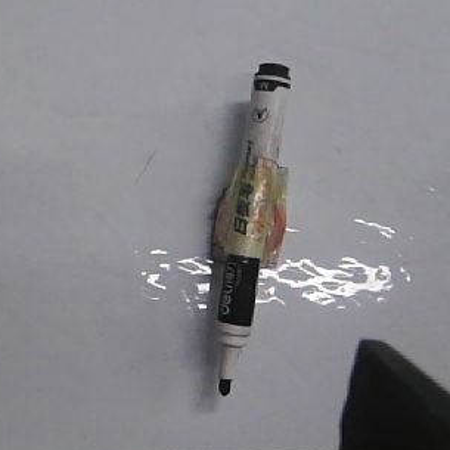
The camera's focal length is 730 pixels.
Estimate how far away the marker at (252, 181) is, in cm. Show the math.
Physical span ≈ 13.5 cm
Edges: (226, 395), (267, 64)
Span in the image = sqrt((267 - 226)^2 + (395 - 64)^2) = 334 px
Distance = focal length * physical span / span in the image = 730 * 13.5 / 334 = 29.5 cm
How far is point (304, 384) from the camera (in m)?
0.314
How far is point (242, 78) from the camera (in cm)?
32.3
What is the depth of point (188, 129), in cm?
32.0
